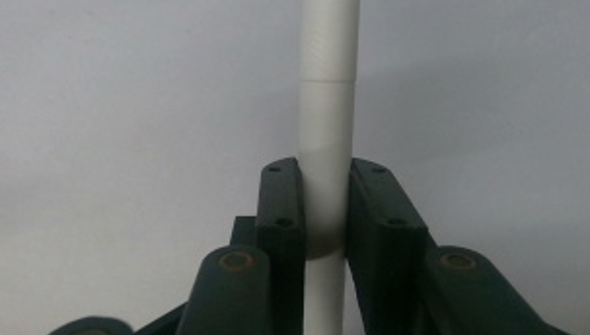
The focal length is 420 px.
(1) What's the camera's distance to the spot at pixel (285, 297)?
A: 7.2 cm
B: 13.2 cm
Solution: A
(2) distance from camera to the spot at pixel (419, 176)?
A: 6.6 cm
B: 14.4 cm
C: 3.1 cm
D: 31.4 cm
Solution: B
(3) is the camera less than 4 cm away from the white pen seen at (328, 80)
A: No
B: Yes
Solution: A
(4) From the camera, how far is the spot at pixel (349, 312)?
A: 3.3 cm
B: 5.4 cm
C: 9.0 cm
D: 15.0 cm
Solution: D
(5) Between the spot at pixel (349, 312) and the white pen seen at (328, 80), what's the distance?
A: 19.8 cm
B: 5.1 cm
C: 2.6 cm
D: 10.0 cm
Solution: D
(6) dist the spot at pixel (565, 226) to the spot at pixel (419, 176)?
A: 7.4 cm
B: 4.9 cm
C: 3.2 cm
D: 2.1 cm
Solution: B
